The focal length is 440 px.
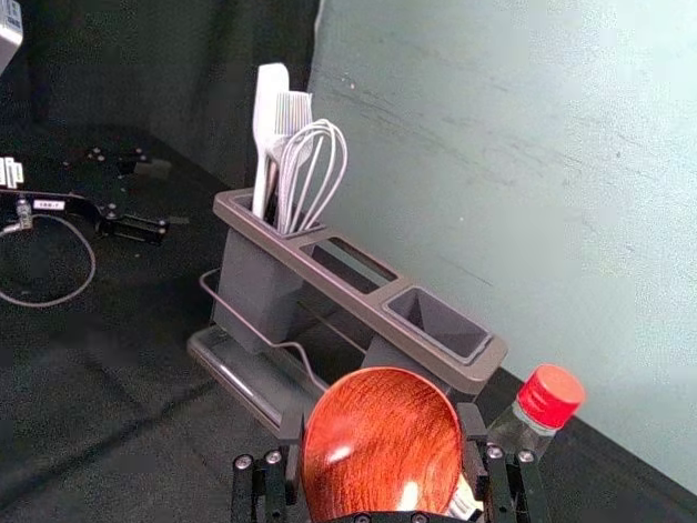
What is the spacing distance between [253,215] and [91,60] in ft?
2.030

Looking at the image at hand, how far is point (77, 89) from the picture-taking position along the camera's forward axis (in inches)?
29.27

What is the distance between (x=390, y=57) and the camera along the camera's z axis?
843mm

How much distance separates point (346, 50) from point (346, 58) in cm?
1.5

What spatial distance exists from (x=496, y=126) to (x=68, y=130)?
0.748 meters

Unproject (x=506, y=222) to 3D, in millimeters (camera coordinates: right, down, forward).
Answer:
(290, -71, 800)

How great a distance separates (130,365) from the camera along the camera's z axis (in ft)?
1.260

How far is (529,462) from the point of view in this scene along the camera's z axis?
0.419 feet

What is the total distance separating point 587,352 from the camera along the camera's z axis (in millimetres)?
777

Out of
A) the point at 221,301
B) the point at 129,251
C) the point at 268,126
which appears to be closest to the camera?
the point at 268,126

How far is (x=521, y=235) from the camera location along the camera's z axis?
31.11 inches

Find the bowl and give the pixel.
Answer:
(379, 439)

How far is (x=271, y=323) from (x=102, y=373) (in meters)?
0.150

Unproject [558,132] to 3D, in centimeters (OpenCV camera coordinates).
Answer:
(34.5, -21.1, 71.1)

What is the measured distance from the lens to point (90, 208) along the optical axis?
384 mm

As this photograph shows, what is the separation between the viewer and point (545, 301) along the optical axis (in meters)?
0.797

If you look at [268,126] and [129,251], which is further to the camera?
[129,251]

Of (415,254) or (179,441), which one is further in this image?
(415,254)
